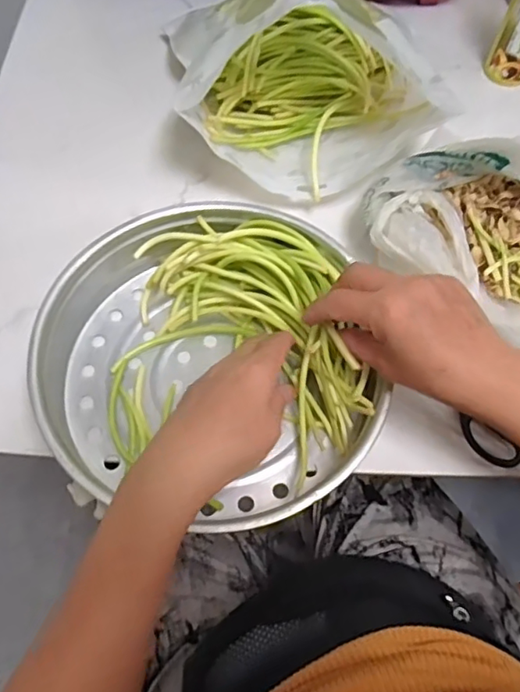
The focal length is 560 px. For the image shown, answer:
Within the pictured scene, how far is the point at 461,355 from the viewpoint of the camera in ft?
1.09

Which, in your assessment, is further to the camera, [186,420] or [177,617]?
[177,617]

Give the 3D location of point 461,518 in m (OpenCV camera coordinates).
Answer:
(0.216, 0.185, 0.599)

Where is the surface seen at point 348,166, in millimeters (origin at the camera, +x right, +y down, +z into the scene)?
(87, -176, 545)

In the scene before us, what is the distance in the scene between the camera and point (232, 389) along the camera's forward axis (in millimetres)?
334

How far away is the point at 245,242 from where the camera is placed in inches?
18.04

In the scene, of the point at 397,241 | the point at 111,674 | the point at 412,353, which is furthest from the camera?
the point at 397,241

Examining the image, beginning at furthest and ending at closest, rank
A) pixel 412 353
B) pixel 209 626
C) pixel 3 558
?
pixel 3 558 > pixel 209 626 > pixel 412 353

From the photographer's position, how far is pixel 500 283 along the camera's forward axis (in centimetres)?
49.2

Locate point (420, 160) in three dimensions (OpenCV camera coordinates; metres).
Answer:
(0.154, -0.178, 0.529)

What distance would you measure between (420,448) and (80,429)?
267 millimetres

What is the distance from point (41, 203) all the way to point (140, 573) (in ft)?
1.35

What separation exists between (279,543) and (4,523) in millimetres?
673

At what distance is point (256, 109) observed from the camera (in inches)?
22.42

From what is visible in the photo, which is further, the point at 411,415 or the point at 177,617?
the point at 177,617

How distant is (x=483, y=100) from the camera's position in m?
0.66

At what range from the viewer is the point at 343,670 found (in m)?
0.35

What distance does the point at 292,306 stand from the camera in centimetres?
44.4

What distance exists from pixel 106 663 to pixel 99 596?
0.100ft

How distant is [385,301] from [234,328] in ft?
0.54

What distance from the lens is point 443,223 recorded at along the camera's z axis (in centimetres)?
50.0

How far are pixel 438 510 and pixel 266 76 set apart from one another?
48.1 cm

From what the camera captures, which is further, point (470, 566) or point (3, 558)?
point (3, 558)
